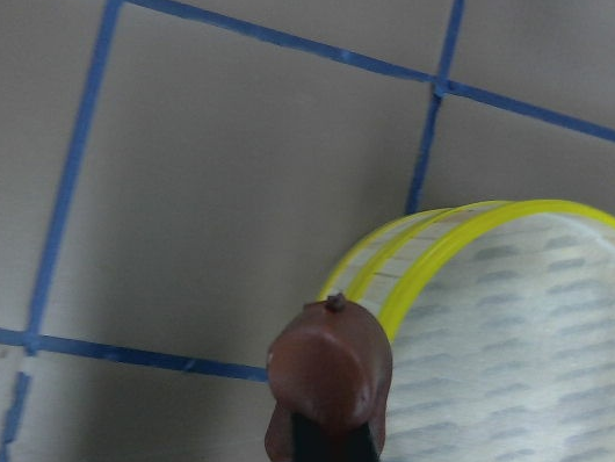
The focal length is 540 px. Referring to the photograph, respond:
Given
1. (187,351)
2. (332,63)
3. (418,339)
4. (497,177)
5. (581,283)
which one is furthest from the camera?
(497,177)

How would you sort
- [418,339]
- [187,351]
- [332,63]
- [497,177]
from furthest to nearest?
[497,177] → [332,63] → [187,351] → [418,339]

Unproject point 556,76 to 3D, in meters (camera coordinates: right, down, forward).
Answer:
(0.199, -0.124, 0.444)

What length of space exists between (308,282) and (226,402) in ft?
0.336

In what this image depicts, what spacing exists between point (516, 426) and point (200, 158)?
0.879ft

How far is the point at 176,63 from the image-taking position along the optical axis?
0.370 meters

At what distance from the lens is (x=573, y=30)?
449 mm

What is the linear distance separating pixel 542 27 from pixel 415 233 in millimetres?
236

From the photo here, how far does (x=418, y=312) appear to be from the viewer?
31.3 cm

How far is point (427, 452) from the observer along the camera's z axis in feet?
1.030

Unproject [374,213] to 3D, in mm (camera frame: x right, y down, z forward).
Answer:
(49, -13, 403)

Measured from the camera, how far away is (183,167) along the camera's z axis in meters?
0.370

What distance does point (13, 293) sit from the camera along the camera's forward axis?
0.341 m

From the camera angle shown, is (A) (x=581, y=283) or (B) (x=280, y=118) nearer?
(A) (x=581, y=283)

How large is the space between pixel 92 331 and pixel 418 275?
0.218 meters

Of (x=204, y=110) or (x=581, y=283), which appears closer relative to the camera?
(x=581, y=283)

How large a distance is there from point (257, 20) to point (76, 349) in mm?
259

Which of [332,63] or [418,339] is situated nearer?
[418,339]

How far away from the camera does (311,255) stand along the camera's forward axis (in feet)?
1.282

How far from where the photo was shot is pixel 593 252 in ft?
1.128

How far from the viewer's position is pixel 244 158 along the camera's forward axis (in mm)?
380

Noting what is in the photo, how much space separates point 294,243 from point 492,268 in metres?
0.136

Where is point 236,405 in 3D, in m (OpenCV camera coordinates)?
(-0.051, 0.124, 0.376)
